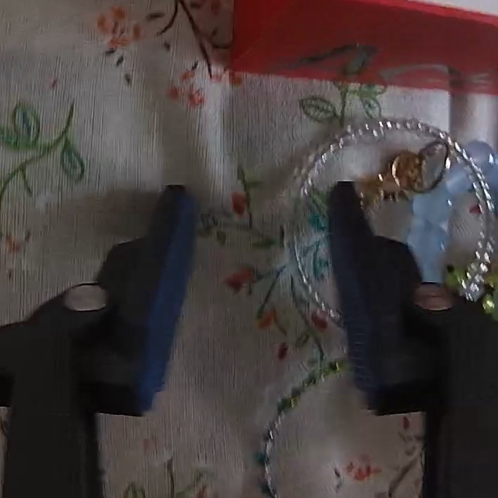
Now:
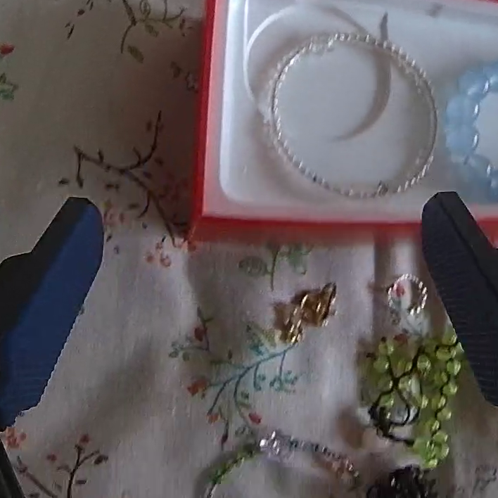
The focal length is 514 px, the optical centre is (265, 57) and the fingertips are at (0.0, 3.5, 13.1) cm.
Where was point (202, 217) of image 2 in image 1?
out of view
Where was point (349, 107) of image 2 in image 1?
out of view
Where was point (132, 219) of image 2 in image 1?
[151, 36]
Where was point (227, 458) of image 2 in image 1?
[287, 379]
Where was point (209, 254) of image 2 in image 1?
[258, 90]
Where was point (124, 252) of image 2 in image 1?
[138, 82]
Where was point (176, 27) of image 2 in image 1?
out of view
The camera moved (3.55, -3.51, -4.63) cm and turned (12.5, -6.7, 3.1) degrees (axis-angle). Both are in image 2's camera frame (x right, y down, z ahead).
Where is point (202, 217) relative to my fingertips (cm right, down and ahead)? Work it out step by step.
Same point in image 1: out of view, so can't triangulate
Estimated depth ≈ 13.2 cm
Right of the camera ≈ -1.7 cm
Down from the camera ≈ 4.3 cm
From the fingertips = (right, down, depth) − fingertips = (-1.7, 4.3, 13.2) − (0.0, 3.5, 13.1) = (-1.7, 0.8, 0.1) cm
Would the fingertips close on that exact spot? yes
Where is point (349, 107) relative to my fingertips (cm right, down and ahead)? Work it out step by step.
Same point in image 1: out of view, so can't triangulate
Estimated depth ≈ 17.6 cm
Right of the camera = (x − centre x) × depth ÷ focal length = (349 − 265) × 17.6 ÷ 514 = 2.9 cm
Down from the camera = (y − centre y) × depth ÷ focal length = (107 − 57) × 17.6 ÷ 514 = 1.7 cm
From the fingertips = (right, down, depth) − fingertips = (2.9, 1.7, 17.6) − (0.0, 3.5, 13.1) = (2.9, -1.8, 4.5) cm
Would the fingertips close on that exact spot? no
